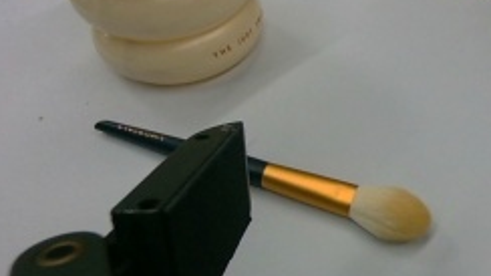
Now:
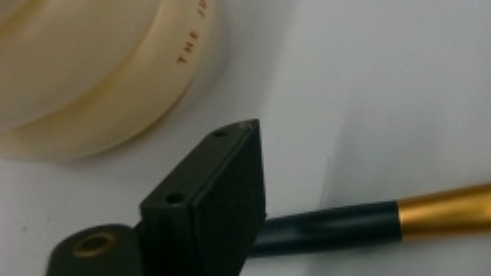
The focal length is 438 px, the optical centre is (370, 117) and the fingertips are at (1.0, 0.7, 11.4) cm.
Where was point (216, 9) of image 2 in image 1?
[252, 46]
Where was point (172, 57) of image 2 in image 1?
[211, 51]
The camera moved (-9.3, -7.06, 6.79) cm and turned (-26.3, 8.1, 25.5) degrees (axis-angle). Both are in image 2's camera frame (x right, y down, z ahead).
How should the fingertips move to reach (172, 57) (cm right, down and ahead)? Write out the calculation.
Same point in image 1: (211, 51)
Lens distortion: small
Without the rotation = (211, 51) rotated by (26.3, -8.1, -25.5) degrees = (38, -76)
Shift in x = 38 - 172 = -134 px
Pixels from centre = 38 - 370 = -332 px
Depth = (focal length · move right - pixels from centre · move ahead) / shift = (438 · (-9.3) - (-332) · 6.79) / (-134) = (-4073.4 - (-2254.28)) / (-134) = -1819.12 / (-134) = 13.6 cm
Right of the camera = (x - centre x) · depth / focal length = (172 - 370) · 13.6 / 438 = -6.1 cm
Down from the camera = (y - centre y) · depth / focal length = (57 - 117) · 13.6 / 438 = -1.9 cm
From the fingertips = (right, down, depth) - fingertips = (-6.1, -1.9, 13.6) - (1.0, 0.7, 11.4) = (-7.1, -2.6, 2.2) cm
Would the fingertips close on that exact spot? no
